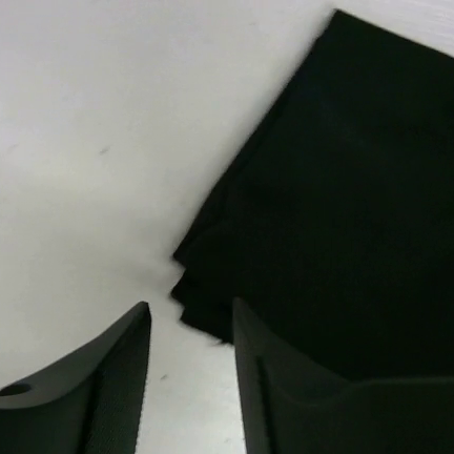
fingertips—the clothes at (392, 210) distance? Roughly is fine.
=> 0.13 metres
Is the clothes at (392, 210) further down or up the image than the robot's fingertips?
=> up
